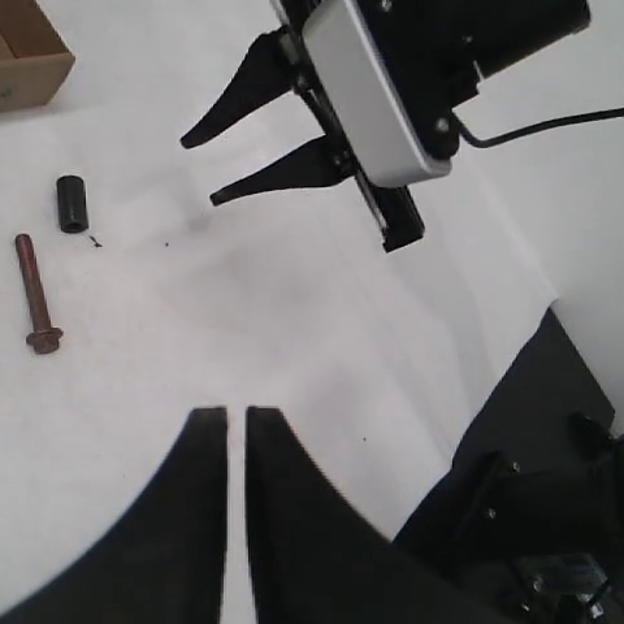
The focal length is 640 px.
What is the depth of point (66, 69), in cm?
40.5
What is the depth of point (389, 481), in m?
0.494
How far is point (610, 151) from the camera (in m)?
0.704
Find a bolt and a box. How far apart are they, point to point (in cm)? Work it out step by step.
Bolt: at (43, 338), depth ≈ 35.6 cm
Box: at (17, 70), depth ≈ 37.5 cm
Difference across the image ≈ 15.5 cm
Depth difference = 37.5 − 35.6 = 1.9 cm
Straight-line distance = √(difference across the image² + depth difference²) = √(15.5² + 1.9²) = 15.6 cm
